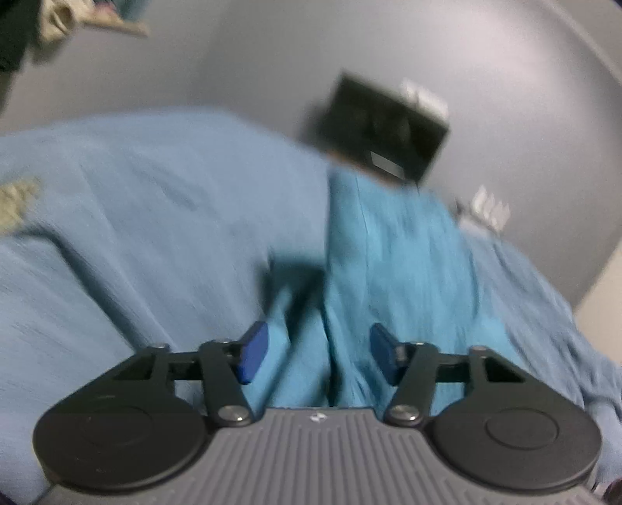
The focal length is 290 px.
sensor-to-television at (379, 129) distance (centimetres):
164
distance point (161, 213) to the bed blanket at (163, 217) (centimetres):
1
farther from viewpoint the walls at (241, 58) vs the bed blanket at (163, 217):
walls
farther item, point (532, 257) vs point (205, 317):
point (532, 257)
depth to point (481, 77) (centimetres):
149
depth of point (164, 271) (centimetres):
28
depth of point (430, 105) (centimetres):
166
